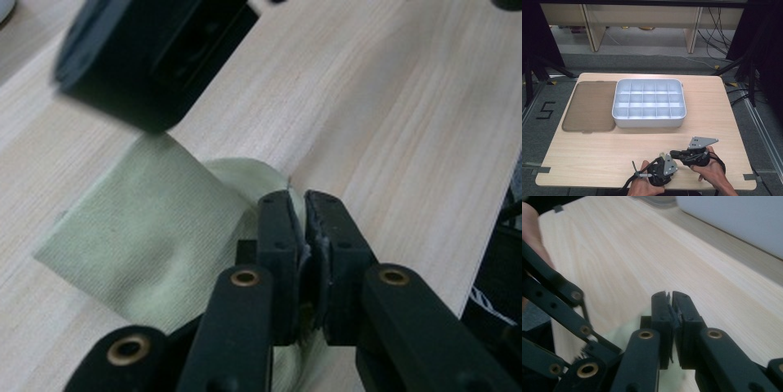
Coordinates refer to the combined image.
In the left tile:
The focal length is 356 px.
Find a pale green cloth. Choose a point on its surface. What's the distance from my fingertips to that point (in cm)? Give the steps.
Where the fingertips would meet: pixel (299, 219), depth ≈ 11.4 cm
Pale green cloth: pixel (159, 237), depth ≈ 8.8 cm
Ahead = object depth - fingertip depth = 8.8 - 11.4 = -2.6 cm
Right of the fingertips ≈ -3.7 cm
Down from the fingertips ≈ 0.3 cm
Total distance = √(ahead² + right² + down²) = √((-2.6)² + (-3.7)² + 0.3²) = 4.5 cm
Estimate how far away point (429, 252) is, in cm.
12.5
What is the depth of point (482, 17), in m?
0.175
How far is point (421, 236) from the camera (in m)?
0.128
